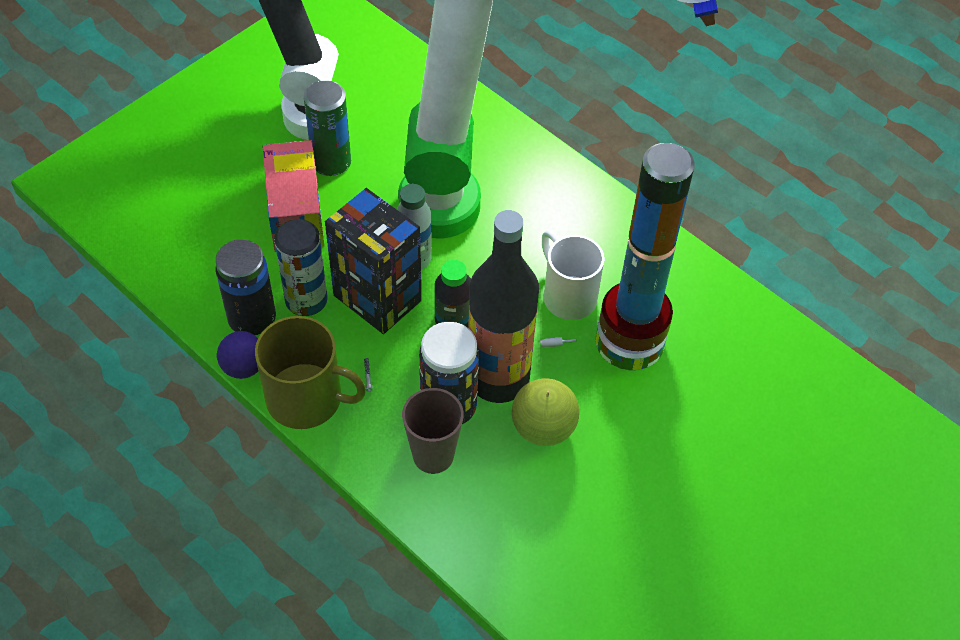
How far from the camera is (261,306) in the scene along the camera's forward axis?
5.187 feet

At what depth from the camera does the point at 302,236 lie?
1.546 meters

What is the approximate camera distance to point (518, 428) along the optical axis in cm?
152.0

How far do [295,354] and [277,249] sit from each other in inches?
5.08

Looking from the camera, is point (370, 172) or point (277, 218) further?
point (370, 172)

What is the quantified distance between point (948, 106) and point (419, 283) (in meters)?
1.710

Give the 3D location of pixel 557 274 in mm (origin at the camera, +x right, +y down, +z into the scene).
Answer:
(93, -54, 1587)

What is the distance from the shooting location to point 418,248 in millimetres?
1567

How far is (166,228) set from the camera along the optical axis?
1.716 meters

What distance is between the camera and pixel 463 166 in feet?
5.274

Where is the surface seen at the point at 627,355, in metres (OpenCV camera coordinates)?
(0.176, 0.042, 1.584)

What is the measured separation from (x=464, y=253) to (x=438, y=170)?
0.444 ft

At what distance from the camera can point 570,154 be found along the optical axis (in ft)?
5.916

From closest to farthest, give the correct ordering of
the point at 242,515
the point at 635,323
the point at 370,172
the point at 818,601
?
the point at 818,601, the point at 635,323, the point at 370,172, the point at 242,515

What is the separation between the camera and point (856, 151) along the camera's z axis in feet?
9.173

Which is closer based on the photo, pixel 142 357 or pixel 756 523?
pixel 756 523

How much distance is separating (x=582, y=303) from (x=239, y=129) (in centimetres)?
54.9
